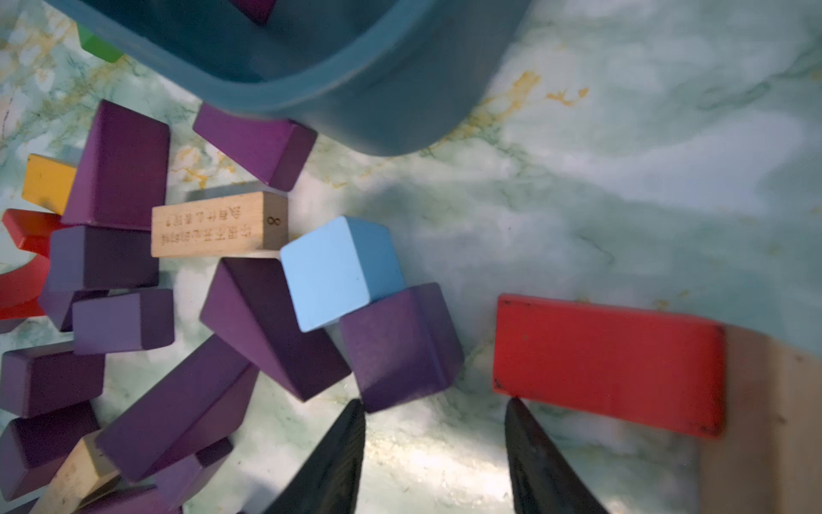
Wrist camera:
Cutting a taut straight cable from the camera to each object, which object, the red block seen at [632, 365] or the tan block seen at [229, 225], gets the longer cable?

the tan block

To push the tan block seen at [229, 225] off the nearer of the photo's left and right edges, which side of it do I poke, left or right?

right

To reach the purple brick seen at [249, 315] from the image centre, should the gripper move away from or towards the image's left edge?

towards

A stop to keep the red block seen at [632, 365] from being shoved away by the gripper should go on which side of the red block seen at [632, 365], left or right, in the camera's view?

right

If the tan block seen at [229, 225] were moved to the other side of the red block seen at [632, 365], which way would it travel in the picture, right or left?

right

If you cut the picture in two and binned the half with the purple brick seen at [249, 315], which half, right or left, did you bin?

left

